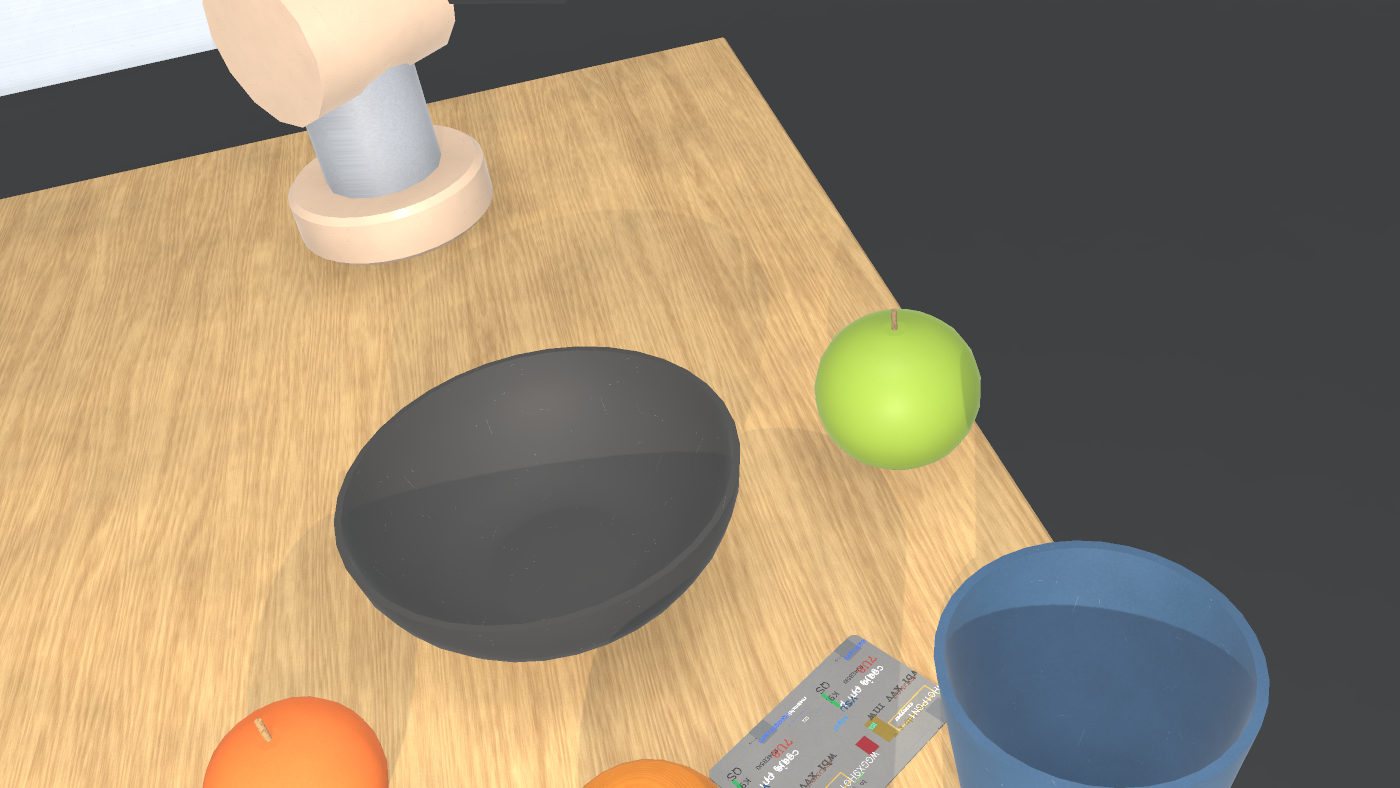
- distance between the bowl located at x=541, y=502 and the card located at x=839, y=726: 18.5cm
- distance camera to the bowl located at x=541, y=502: 57.6cm
- less depth (the card located at x=839, y=726 vs the surface at x=1189, y=473): The card located at x=839, y=726
- real distance the surface at x=188, y=31 to the surface at x=1189, y=473: 306.9cm
- the surface at x=561, y=344 distance to camera: 68.1cm
- depth excess of the surface at x=188, y=31 over the surface at x=589, y=387: 298.8cm
